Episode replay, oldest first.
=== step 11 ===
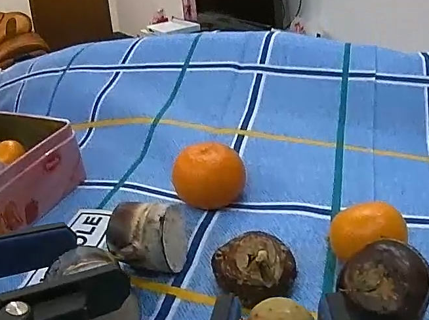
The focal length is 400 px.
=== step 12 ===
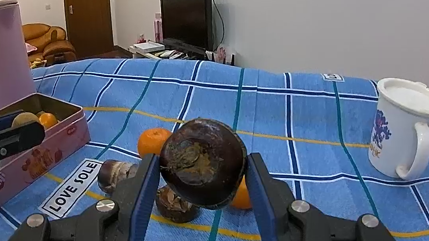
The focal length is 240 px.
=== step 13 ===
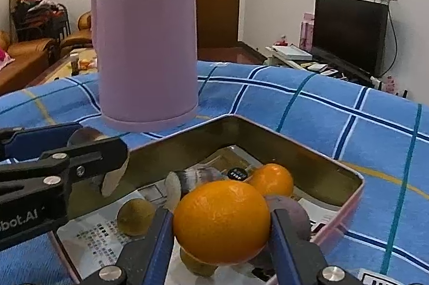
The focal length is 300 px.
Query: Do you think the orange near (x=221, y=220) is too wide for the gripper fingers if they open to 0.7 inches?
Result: Yes
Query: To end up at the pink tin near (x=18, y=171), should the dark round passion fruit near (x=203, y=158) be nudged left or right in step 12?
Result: left
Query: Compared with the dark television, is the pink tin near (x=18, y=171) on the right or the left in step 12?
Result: left
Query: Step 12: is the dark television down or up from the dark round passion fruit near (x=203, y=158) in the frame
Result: up
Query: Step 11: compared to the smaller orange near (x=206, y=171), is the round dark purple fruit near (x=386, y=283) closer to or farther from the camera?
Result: closer
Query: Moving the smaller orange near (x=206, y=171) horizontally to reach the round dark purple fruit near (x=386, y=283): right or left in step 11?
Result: right
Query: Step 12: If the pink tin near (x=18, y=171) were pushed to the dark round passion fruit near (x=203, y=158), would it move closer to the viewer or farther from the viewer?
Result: closer
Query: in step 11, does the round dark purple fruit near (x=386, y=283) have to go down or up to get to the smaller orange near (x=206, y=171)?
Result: up
